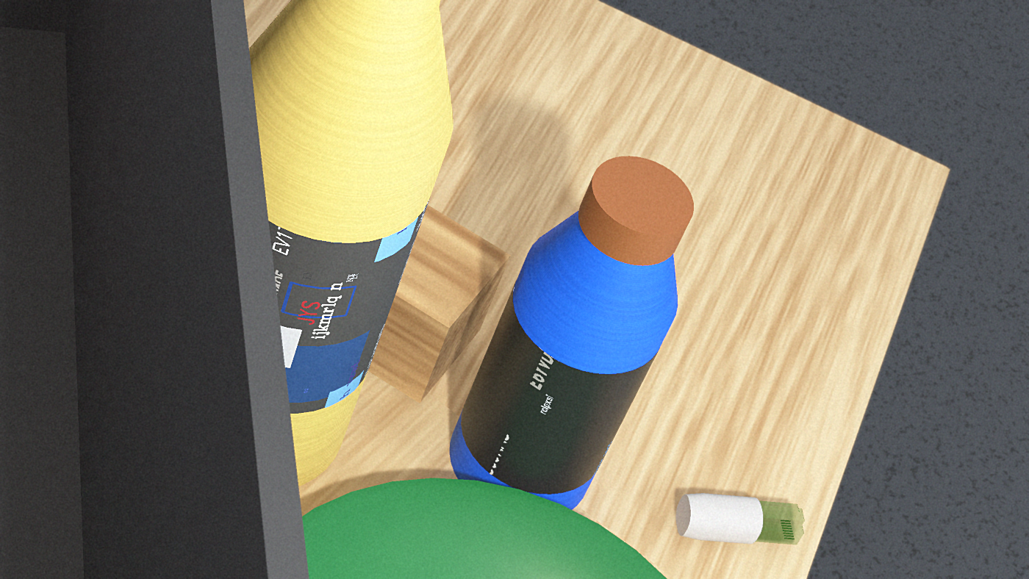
What's the distance from my viewpoint to the plug at pixel x=738, y=519? 27 in
Say whether the surface at x=405, y=34 is located less than 40 in from the camera that shot this. Yes
What is the distance between the camera and the bottle at pixel x=577, y=336? 24 in
If I'm looking through this camera, how far away is the surface at x=334, y=338? 24 in
